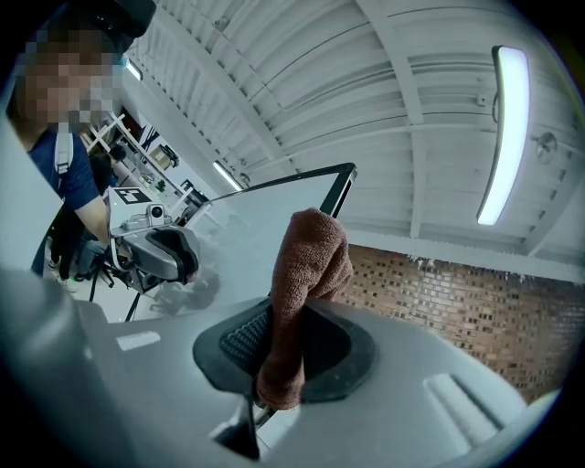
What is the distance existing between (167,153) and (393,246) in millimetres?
3768

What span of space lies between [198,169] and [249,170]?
1253 millimetres

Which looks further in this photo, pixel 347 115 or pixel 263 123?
pixel 263 123

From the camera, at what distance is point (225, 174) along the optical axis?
80.91 inches

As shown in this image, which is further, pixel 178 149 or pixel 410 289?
pixel 178 149

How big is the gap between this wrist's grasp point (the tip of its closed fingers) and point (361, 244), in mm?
1875

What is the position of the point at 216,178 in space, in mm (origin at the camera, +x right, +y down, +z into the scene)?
(-1634, -1185, 2821)

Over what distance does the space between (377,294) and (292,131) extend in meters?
2.017

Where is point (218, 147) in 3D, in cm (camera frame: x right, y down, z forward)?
(-135.4, -162.3, 229.6)

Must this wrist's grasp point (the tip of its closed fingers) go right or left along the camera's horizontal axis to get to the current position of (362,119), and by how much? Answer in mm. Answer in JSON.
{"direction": "right", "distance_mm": 611}

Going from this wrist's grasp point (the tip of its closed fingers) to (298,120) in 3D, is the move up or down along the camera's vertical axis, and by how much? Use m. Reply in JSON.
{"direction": "up", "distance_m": 1.213}

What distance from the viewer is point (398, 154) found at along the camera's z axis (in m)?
0.924

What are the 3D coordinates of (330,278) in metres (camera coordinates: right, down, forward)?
(0.033, 0.037, 0.104)

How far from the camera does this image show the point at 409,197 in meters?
1.166

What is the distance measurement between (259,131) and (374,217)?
1832 millimetres

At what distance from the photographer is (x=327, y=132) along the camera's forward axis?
117.0 centimetres

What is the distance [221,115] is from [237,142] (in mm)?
494

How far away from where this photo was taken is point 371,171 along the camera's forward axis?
123.7 cm

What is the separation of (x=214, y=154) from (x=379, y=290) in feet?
11.829

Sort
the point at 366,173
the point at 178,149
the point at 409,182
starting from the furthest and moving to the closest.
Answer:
the point at 178,149, the point at 366,173, the point at 409,182

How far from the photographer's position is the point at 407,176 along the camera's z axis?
1.026 metres

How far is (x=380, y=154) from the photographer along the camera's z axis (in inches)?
41.12

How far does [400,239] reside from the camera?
143.8cm

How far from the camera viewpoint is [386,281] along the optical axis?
1.282m

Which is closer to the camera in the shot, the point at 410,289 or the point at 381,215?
the point at 410,289

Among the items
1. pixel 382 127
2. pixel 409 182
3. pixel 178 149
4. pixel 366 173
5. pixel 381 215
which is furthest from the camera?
pixel 178 149

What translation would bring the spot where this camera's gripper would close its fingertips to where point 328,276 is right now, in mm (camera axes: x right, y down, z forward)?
(38, -18, -3)
